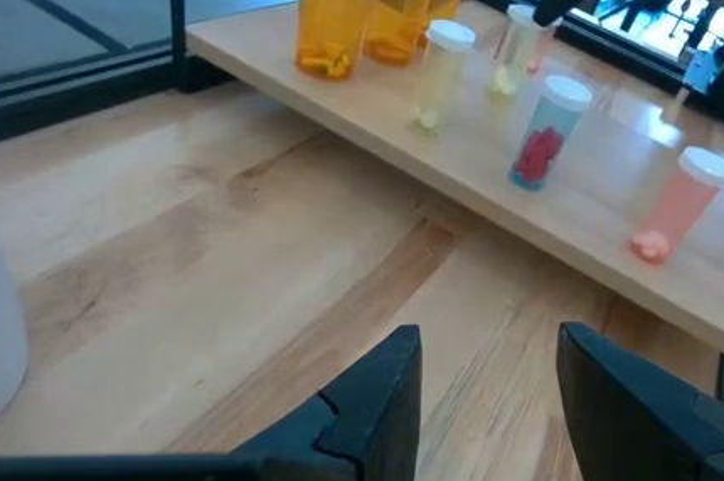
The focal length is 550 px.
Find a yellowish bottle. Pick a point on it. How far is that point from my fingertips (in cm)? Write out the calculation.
Where the fingertips would meet: at (489, 349), depth ≈ 11.0 cm
Yellowish bottle: at (452, 37), depth ≈ 29.0 cm
Ahead = object depth - fingertip depth = 29.0 - 11.0 = 18.0 cm
Right of the fingertips ≈ -0.3 cm
Down from the fingertips ≈ -13.5 cm
Total distance = √(ahead² + right² + down²) = √(18.0² + (-0.3)² + (-13.5)²) = 22.5 cm
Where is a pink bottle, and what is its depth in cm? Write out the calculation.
Pixel: (701, 175)
Edge pixels: (637, 255), (715, 154)
Size in pixels = √((715 - 637)² + (255 - 154)²) = 128 px
True size ≈ 6.4 cm
Depth = focal length · true size / size in pixels = 550 · 6.4 / 128 = 27.5 cm
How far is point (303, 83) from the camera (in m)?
0.332
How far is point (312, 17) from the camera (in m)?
0.322
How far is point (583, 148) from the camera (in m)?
0.377
